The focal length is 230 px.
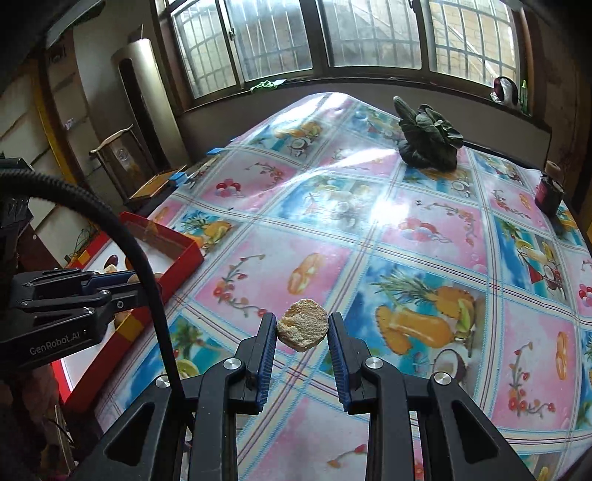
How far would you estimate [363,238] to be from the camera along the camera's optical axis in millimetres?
240

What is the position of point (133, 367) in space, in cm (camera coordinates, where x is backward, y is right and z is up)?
(-17.2, -17.0, -10.9)

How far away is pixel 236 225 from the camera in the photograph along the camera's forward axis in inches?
11.78

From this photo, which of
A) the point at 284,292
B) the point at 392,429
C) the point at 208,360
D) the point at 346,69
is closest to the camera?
the point at 392,429

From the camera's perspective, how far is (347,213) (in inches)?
10.72

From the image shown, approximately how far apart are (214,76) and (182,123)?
1.723 feet

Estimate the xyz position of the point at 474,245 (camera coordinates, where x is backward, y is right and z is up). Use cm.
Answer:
(-20.4, 20.2, 2.0)

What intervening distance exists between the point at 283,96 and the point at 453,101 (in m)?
0.998

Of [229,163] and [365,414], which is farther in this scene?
[229,163]

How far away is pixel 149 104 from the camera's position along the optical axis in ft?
3.882

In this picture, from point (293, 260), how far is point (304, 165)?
0.717 ft

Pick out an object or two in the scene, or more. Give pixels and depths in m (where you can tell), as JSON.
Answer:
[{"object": "pale rough-cut chunk", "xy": [302, 329], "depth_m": 0.116}, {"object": "small dark jar", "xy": [550, 194]}, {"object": "tray", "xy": [185, 255], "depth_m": 0.234}]

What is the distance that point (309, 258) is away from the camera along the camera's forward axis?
0.772 feet

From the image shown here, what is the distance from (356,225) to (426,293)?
11.2 cm

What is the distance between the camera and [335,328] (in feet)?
0.335

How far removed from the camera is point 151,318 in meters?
0.207

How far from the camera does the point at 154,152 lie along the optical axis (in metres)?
1.449

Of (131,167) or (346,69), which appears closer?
(346,69)
